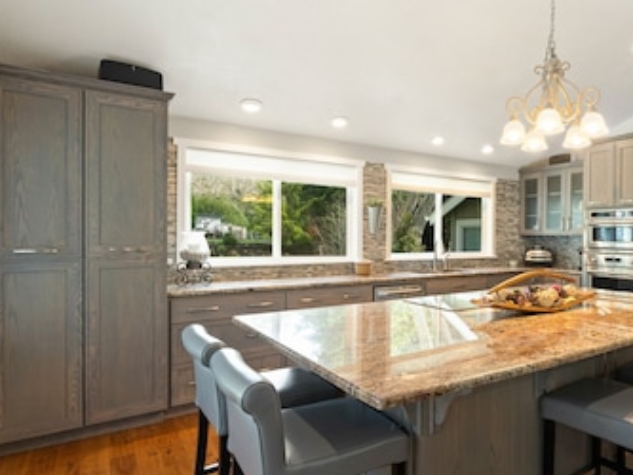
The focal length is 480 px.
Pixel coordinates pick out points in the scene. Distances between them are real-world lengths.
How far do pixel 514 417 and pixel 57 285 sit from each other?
2796mm

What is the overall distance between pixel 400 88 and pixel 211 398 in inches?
122

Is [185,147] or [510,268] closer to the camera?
[185,147]

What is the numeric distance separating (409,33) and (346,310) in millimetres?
2096

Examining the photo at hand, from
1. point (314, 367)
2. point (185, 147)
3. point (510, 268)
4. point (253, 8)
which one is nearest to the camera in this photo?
point (314, 367)

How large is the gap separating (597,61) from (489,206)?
2.58 meters

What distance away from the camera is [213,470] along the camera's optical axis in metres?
2.21

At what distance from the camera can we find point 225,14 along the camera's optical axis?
3.23 meters

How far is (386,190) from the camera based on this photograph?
529 cm

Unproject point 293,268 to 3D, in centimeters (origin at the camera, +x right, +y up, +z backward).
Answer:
(-16, -32, -488)

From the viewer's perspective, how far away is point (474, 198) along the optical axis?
20.1 feet

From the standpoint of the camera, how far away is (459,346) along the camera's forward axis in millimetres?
1699

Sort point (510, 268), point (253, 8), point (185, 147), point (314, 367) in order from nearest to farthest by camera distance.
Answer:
point (314, 367) < point (253, 8) < point (185, 147) < point (510, 268)

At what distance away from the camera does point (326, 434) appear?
1.60 metres

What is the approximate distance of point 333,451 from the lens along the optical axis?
4.85 feet

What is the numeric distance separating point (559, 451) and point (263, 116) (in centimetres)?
357

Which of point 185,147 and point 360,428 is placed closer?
point 360,428

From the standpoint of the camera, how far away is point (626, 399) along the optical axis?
166cm

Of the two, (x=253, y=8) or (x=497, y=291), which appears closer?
(x=497, y=291)

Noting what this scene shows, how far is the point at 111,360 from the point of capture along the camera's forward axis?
11.4 feet

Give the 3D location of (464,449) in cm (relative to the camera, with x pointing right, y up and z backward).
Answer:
(54, -77, -163)

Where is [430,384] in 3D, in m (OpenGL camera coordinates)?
(0.33, -0.41, -1.29)

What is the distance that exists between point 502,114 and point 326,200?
2.03 m
